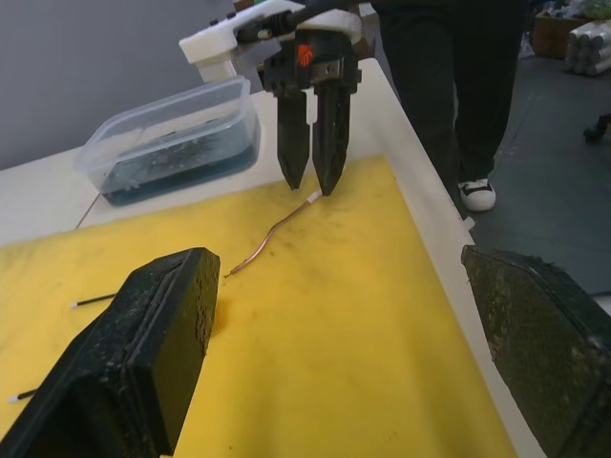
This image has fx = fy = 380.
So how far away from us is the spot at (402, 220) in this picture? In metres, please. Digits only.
0.263

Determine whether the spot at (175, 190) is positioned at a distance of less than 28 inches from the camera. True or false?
True

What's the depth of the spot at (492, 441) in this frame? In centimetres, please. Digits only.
15.2

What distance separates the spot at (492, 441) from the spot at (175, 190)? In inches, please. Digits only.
14.8

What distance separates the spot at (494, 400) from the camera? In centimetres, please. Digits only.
16.5

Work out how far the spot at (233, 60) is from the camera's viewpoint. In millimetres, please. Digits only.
208

